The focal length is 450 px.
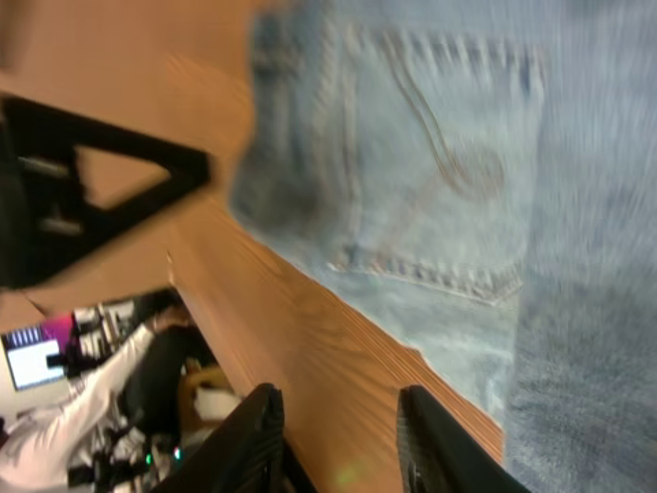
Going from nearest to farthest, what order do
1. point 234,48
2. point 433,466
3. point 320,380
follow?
point 433,466 < point 320,380 < point 234,48

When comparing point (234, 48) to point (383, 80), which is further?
point (234, 48)

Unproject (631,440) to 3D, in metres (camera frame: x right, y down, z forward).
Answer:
(0.122, 0.078, 0.175)

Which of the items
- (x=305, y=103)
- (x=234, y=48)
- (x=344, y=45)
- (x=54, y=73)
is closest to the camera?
(x=344, y=45)

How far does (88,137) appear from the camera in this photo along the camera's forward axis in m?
0.163

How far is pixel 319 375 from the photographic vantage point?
39.9cm

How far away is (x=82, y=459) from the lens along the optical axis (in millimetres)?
1577

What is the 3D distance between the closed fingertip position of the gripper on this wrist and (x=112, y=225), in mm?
121

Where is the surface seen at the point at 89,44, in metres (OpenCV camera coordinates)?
(-0.362, -0.306, 0.674)

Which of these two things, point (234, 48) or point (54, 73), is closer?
point (234, 48)

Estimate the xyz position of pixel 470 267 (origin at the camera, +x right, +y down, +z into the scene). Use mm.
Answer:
(73, 11, 226)

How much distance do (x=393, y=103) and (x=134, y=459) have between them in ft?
5.622

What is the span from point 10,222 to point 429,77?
0.601ft

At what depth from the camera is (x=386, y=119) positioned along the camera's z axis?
9.53 inches

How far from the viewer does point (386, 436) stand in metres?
0.323

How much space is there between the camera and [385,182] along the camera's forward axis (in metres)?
0.258

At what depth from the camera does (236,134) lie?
482 millimetres

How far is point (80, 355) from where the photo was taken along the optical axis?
2504 mm

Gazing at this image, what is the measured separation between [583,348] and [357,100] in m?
0.170

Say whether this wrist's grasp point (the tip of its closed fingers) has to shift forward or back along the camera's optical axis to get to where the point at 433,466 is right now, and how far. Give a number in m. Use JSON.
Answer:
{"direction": "back", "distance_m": 0.026}

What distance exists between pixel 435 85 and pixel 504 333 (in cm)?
12.6

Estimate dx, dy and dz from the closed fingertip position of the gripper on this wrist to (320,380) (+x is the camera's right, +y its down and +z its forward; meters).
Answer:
(-0.009, 0.085, 0.303)

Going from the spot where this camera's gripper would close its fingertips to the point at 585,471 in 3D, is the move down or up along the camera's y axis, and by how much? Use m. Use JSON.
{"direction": "down", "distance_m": 0.066}

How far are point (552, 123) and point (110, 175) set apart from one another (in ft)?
2.393

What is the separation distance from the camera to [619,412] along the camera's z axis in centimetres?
17.7

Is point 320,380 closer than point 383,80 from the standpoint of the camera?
No

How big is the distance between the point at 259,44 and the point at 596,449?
0.300 m
